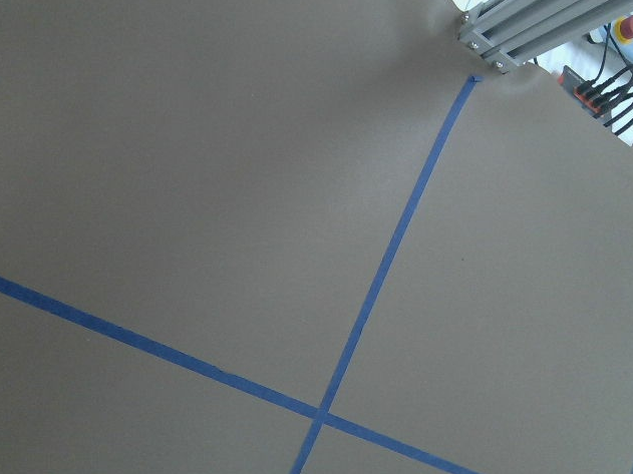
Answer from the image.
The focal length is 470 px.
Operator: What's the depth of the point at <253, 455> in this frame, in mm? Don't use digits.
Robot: Three hundred eighty-four millimetres
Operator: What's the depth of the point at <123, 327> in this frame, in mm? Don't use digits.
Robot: Three hundred fifty-two millimetres
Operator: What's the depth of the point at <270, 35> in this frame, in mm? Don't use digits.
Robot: Three hundred ninety-two millimetres
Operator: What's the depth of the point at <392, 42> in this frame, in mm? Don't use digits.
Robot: Four hundred thirty millimetres
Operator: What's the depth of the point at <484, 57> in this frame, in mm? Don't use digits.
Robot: Four hundred fifty-five millimetres
